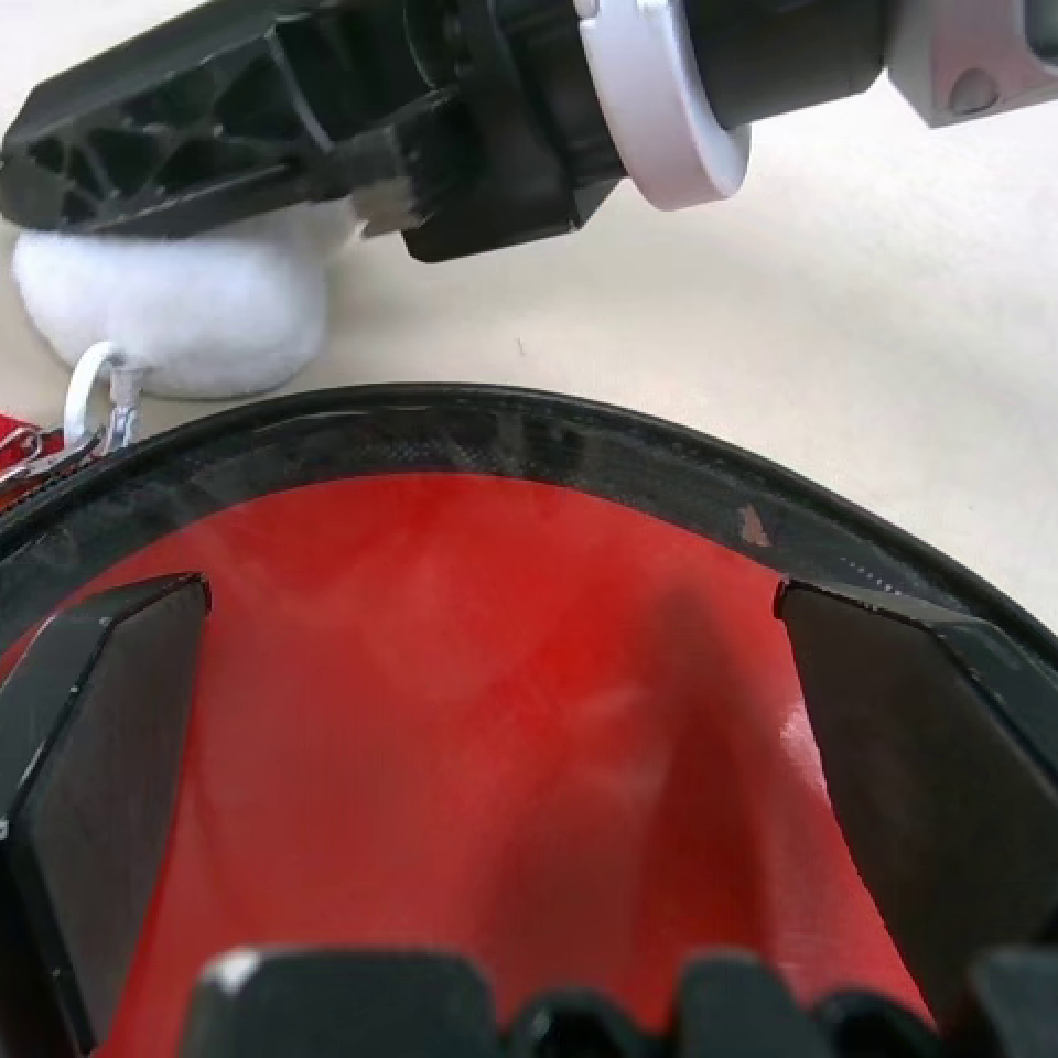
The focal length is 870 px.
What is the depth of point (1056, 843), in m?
0.060
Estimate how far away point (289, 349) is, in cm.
15.0
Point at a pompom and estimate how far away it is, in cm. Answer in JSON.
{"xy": [175, 309], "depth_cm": 13.9}
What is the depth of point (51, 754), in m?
0.063
